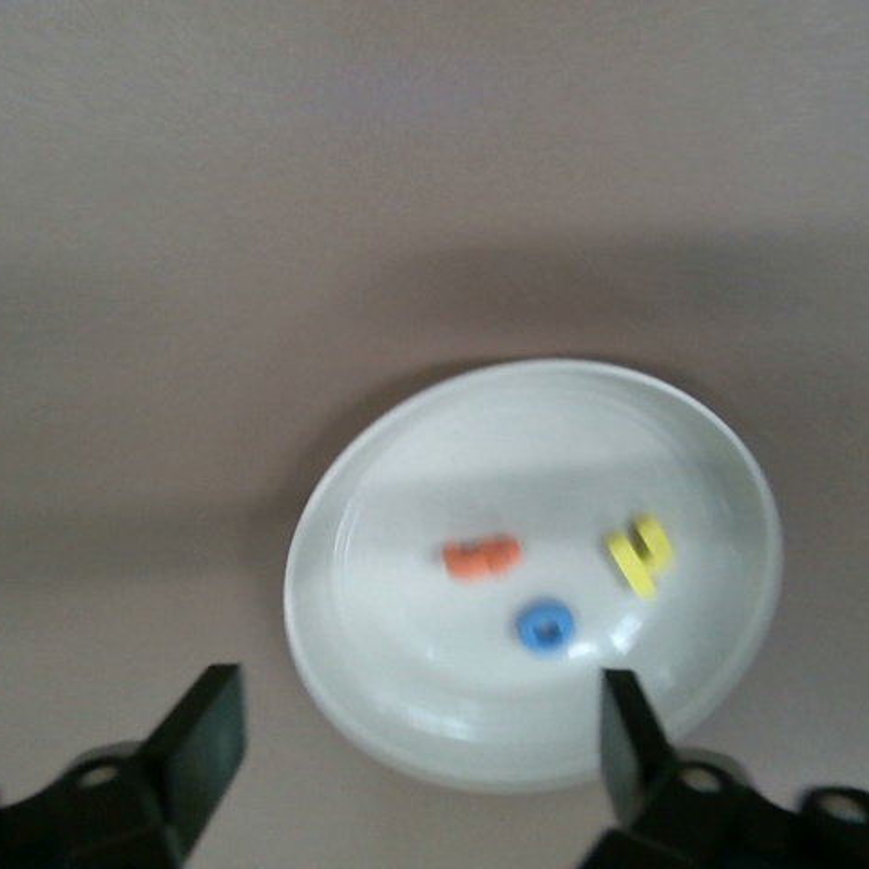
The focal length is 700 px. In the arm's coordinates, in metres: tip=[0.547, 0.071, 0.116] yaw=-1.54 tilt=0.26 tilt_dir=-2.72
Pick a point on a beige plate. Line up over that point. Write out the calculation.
Beige plate: at (507, 435)
Spot straight below the gripper: (411, 479)
Offset right in the image ≈ 0.039 m
Offset up in the image ≈ 0.018 m
Image right, in the arm's axes = (cos(yaw), sin(yaw)) = (cos(-1.54), sin(-1.54)) = (0.031, -1.000)
Image up, in the arm's axes = (-sin(yaw), cos(yaw)) = (1.000, 0.031)
Move = offset right × image right + offset up × image up = 0.039 × (0.031, -1.000) + 0.018 × (1.000, 0.031) = (0.019, -0.038) m
Target = tip + move = (0.547, 0.071) + (0.019, -0.038) = (0.566, 0.033) m
Length of the move = √(0.019² + (-0.038)²) = 0.042 m
Lined up already (within 0.02 m)? 0.042 ≥ 0.02, so no
